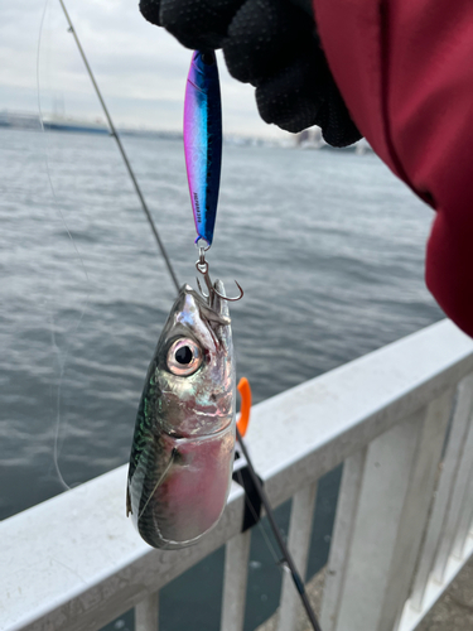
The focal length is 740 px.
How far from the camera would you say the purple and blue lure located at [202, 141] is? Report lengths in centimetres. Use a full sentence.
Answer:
The image puts the purple and blue lure located at [202, 141] at a depth of 28.0 centimetres.
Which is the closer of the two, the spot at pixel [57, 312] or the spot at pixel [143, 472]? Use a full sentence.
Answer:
Looking at the spot at pixel [57, 312] and the spot at pixel [143, 472], what sits nearer the lens is the spot at pixel [143, 472].
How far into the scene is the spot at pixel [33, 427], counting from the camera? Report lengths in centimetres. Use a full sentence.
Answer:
The camera sees the spot at pixel [33, 427] at a depth of 35.6 centimetres.
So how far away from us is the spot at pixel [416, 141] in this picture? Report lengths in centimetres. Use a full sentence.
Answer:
The range from the camera to the spot at pixel [416, 141] is 24.7 centimetres.
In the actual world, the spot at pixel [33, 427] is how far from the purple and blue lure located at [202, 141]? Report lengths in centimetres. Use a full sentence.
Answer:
Taking depth into account, the spot at pixel [33, 427] and the purple and blue lure located at [202, 141] are 16.5 centimetres apart.
